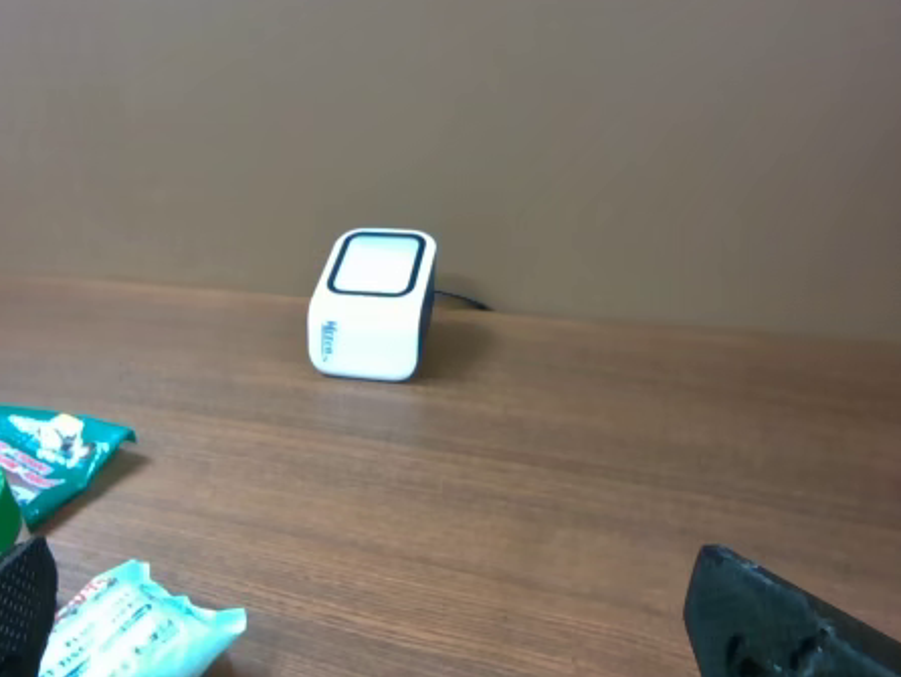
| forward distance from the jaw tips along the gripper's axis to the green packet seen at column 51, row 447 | 28.3 centimetres. |
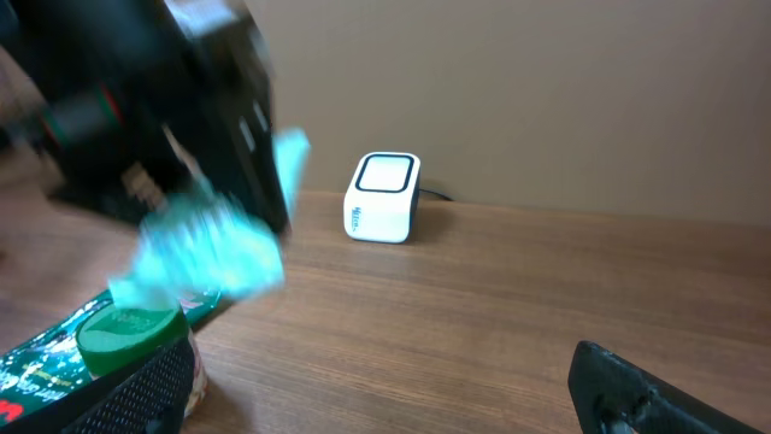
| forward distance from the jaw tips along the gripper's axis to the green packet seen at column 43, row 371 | 16.4 centimetres. |
